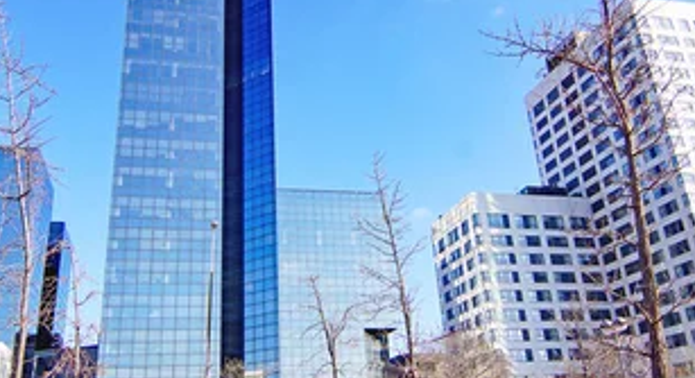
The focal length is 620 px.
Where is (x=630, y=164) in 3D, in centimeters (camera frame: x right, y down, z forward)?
(450, -42, 1006)

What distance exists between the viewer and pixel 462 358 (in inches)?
2309

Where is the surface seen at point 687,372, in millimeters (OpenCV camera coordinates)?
(39985, 21486, 76207)

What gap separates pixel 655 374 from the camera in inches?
355

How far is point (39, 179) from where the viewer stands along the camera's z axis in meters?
12.0

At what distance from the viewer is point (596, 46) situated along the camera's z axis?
1085 centimetres

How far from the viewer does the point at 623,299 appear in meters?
10.4

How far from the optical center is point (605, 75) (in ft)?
35.8

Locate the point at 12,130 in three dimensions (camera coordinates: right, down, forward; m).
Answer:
(-6.01, -1.07, 10.81)

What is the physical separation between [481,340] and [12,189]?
58.4 metres

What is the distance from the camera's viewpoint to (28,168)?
11.9 metres

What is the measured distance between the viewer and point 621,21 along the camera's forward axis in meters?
10.6

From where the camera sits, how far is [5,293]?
434 inches
